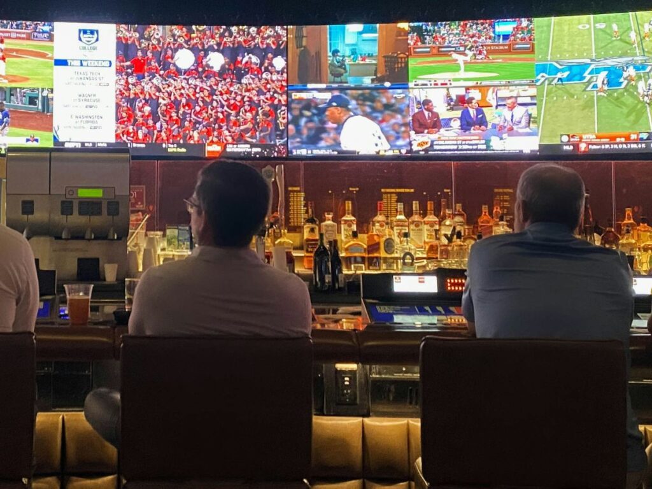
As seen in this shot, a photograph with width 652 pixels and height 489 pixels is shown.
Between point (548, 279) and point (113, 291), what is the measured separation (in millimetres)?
2573

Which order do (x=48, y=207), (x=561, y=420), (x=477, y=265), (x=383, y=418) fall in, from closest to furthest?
(x=561, y=420) < (x=477, y=265) < (x=383, y=418) < (x=48, y=207)

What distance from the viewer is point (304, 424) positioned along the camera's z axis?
4.54 ft

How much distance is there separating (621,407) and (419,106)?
9.74 feet

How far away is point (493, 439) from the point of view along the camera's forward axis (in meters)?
1.35

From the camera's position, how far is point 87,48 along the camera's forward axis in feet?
13.5

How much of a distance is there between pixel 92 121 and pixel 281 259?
1727 millimetres

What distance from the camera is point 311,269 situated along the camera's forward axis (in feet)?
12.7

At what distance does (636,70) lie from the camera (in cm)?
399

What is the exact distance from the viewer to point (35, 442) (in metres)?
2.26

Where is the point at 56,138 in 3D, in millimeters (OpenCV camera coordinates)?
(-1559, -613, 4102)

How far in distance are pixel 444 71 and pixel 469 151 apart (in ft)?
1.59

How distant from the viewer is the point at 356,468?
2.26 metres

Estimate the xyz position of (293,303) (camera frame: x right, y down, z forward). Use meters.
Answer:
(-0.07, 0.13, 1.57)

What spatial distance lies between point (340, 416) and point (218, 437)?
3.21ft

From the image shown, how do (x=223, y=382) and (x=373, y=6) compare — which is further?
(x=373, y=6)

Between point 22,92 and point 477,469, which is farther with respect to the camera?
point 22,92

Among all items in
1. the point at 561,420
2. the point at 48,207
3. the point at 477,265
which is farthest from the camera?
the point at 48,207

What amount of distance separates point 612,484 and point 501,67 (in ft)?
10.3

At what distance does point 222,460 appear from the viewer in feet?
4.48

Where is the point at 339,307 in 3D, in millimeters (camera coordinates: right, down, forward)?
(63, 292, 3275)

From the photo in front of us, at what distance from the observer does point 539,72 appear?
13.3 ft
